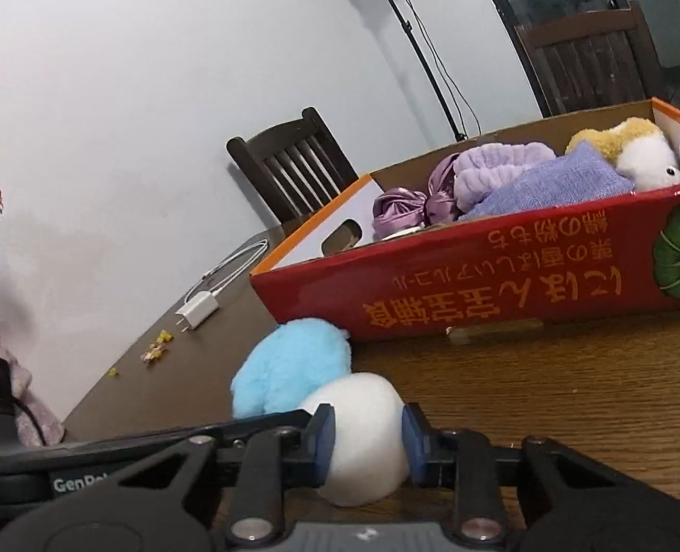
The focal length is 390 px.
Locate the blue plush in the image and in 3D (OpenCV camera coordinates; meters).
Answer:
(289, 372), at (-0.029, 0.054, 0.215)

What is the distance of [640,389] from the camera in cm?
12.3

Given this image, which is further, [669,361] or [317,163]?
[317,163]

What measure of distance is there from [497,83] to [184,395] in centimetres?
179.1

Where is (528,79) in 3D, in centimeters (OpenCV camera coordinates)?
(83.4, -93.7, 147.9)

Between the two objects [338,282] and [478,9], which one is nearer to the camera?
[338,282]

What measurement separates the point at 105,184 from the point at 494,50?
163.6 centimetres

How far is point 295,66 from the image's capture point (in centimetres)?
117.8

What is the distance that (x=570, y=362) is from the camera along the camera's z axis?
0.521ft

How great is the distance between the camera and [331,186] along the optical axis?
3.719ft

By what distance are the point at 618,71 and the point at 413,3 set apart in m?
1.038

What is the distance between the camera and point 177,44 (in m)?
0.825

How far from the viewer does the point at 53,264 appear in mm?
562

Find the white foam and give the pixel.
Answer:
[363,438]

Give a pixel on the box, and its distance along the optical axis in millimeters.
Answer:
(551, 280), 171 millimeters

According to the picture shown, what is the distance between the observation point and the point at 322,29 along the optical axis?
134.4 cm

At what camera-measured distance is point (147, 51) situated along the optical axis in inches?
29.74

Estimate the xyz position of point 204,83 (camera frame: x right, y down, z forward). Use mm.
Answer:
(-356, -509, 885)

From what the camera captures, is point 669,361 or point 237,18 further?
point 237,18

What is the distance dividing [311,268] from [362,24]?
1.835 metres
